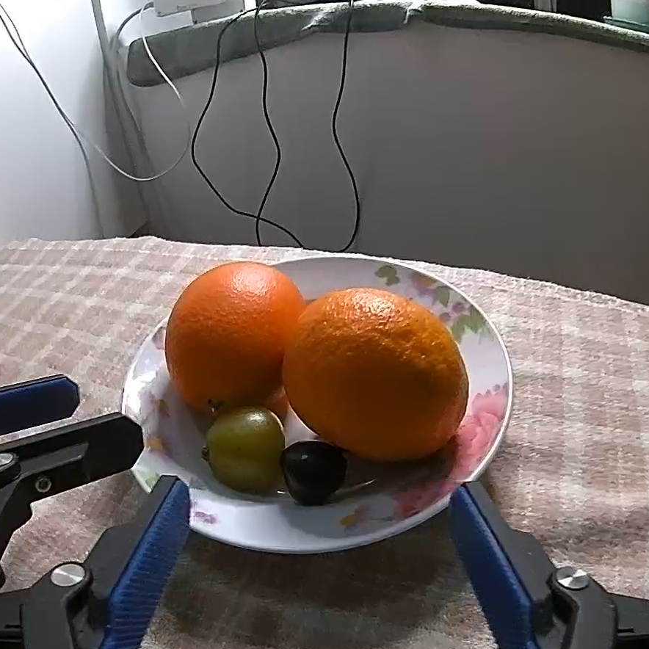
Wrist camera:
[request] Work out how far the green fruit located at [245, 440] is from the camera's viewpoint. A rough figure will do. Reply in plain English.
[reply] About 17 centimetres from the camera.
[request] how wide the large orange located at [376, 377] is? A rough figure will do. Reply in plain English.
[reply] Just about 7 centimetres.
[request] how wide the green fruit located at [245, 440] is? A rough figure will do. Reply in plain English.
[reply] My estimate is 3 centimetres.
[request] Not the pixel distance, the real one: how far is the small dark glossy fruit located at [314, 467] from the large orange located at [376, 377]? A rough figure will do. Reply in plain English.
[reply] 5 centimetres or so.
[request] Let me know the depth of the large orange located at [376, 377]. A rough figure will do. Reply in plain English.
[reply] 14 centimetres, roughly.
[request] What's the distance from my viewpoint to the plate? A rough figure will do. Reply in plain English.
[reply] Roughly 15 centimetres from the viewpoint.
